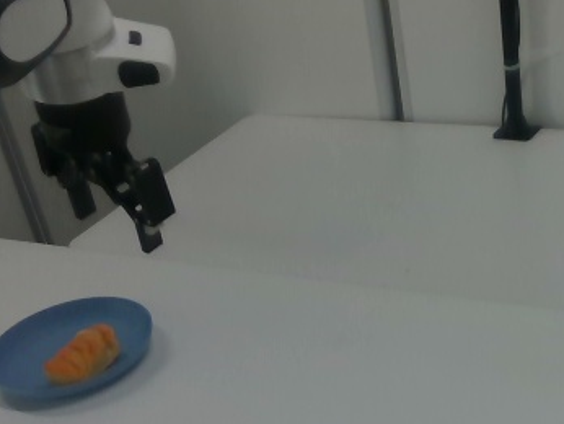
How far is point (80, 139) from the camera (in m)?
0.859
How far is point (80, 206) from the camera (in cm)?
98.3
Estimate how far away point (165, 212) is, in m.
0.916
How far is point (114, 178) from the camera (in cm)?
90.1
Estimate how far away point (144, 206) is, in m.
0.898
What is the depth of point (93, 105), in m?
0.848
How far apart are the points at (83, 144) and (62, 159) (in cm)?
12.3
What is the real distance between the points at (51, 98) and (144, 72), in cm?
7.9
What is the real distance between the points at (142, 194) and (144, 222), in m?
0.043
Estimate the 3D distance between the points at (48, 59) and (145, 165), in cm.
12.4
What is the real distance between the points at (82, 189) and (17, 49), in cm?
27.4
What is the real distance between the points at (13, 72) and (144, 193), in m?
0.183
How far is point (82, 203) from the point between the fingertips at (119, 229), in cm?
4.7
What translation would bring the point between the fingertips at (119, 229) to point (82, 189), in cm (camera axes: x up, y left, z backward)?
3.8, 3.6, 0.3
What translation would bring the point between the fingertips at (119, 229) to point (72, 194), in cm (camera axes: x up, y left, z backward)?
3.2, 4.3, 1.1
